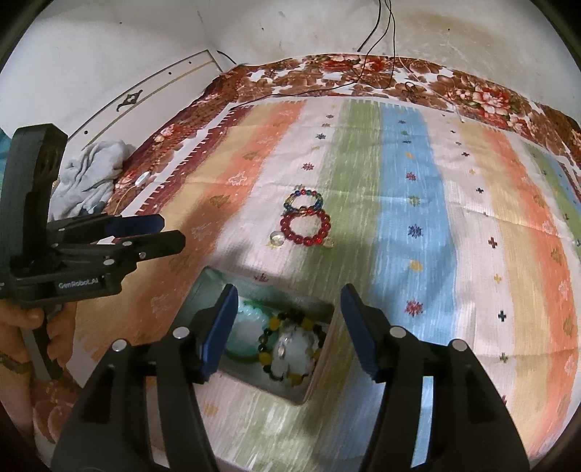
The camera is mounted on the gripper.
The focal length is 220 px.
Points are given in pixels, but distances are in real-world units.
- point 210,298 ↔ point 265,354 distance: 0.089 m
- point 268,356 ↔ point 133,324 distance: 0.217 m
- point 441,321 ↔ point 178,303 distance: 0.329 m
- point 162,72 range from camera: 0.708 m
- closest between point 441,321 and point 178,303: point 441,321
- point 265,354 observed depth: 0.214 m
